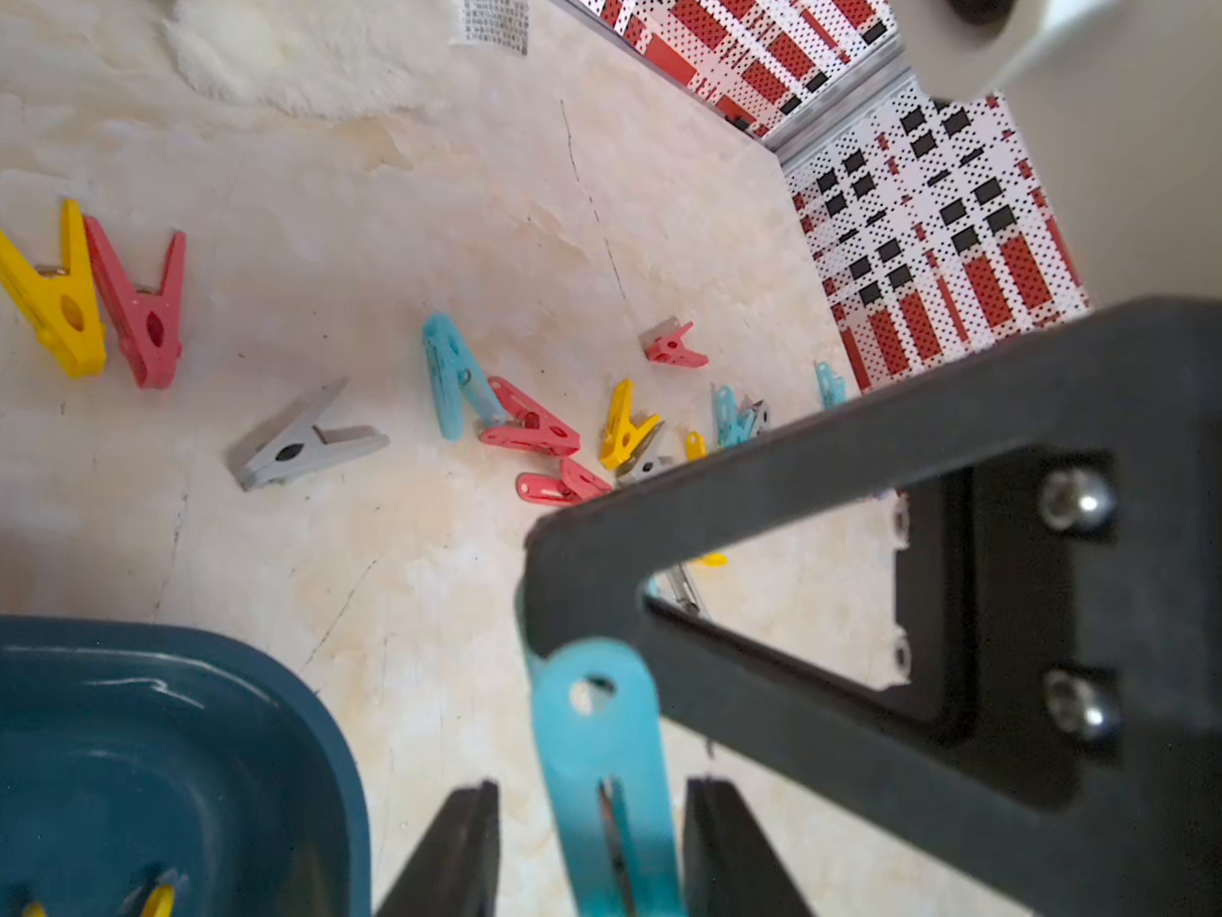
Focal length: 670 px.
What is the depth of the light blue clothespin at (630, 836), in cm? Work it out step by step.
True size ≈ 1.4 cm
Opposite edges: (561, 846), (672, 830)
Apparent size = sqrt((672 - 561)^2 + (846 - 830)^2) = 112 px
Distance = focal length * true size / apparent size = 670 * 1.4 / 112 = 8.4 cm
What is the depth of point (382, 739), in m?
0.233
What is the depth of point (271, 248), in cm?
27.1
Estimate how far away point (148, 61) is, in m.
0.262
